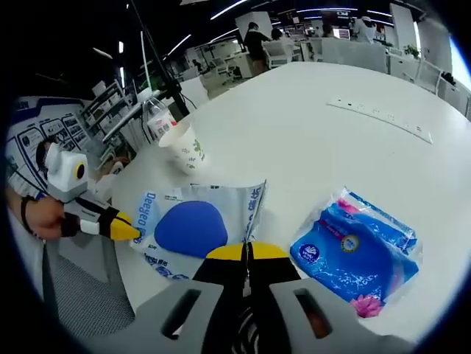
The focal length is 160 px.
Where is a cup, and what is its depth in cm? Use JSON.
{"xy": [180, 143], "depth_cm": 22.6}
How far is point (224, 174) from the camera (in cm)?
25.3
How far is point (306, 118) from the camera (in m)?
0.293
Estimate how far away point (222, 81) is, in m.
3.847
